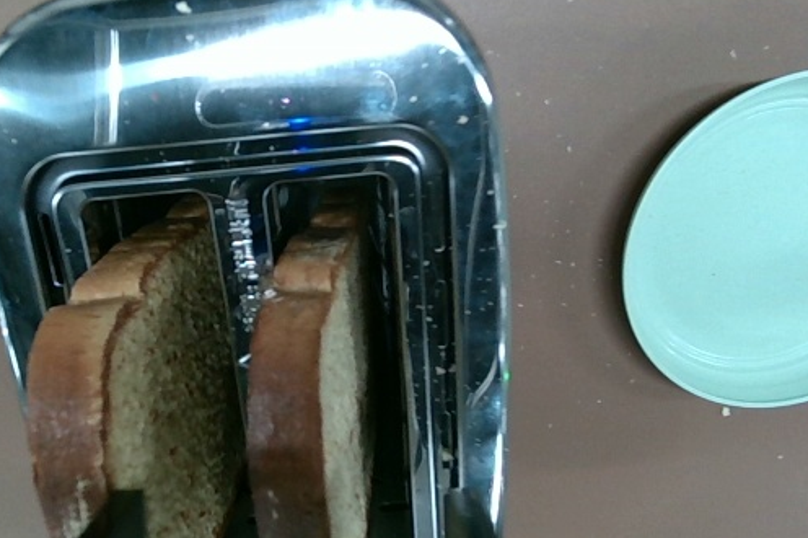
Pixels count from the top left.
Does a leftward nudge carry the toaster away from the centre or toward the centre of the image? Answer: away from the centre
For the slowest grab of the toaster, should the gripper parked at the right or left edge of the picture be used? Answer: right
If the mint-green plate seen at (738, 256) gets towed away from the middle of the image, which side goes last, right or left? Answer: left
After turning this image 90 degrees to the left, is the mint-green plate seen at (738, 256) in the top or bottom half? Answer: top
